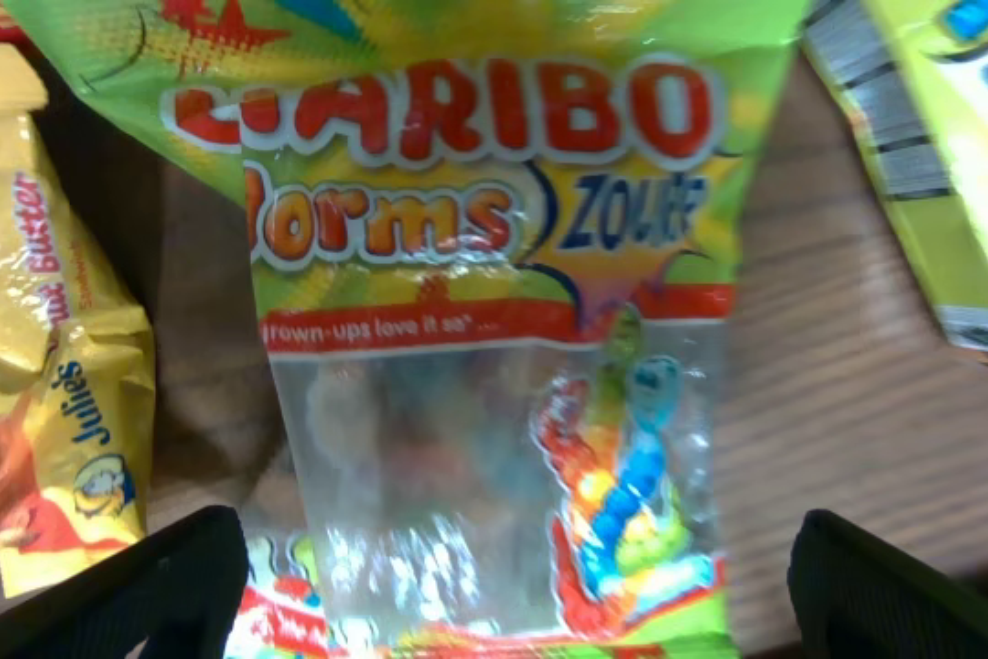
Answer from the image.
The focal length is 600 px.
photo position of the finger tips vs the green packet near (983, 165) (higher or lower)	lower
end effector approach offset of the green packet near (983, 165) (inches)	2.1
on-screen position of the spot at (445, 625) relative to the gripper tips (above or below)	below
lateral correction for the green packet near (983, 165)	right
